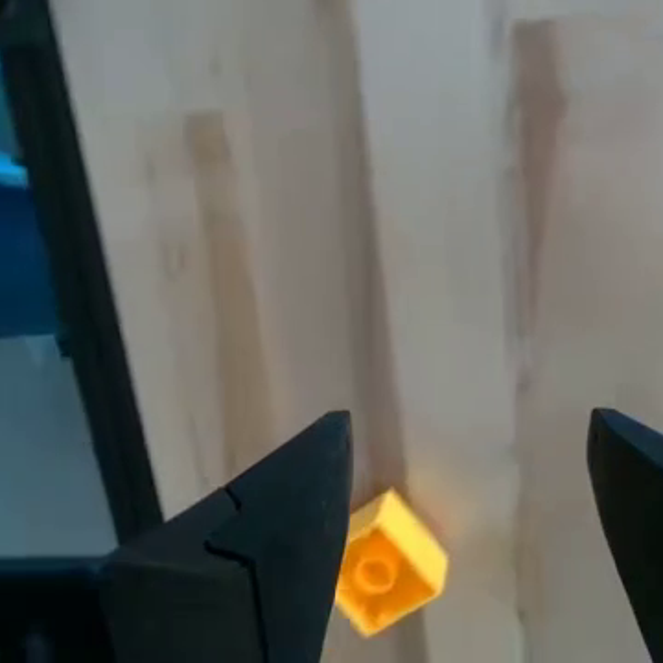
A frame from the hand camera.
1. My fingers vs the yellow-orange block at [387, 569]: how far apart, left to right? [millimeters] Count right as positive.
-21
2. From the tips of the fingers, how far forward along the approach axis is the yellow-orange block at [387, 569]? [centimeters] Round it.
6
